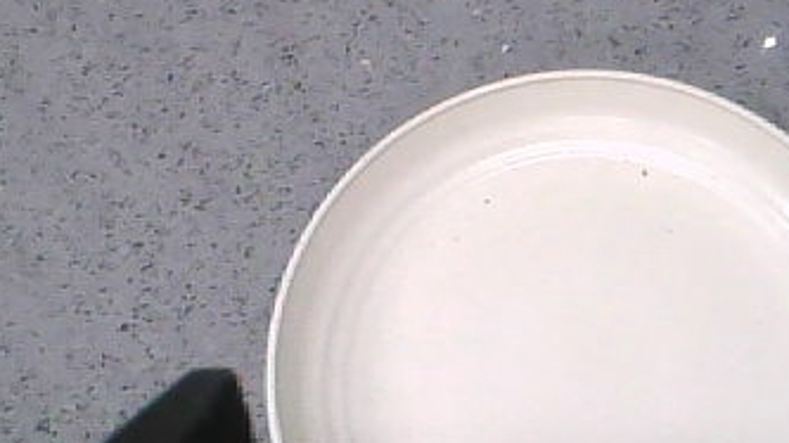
side-to-side offset of the white plate seen at (593, 335) from fingertips
Tell me briefly. -> Approximately 0.013 m right.
Tell me the distance from the viewpoint to the white plate seen at (593, 335). Tell me briefly. -> 0.376 m, roughly.
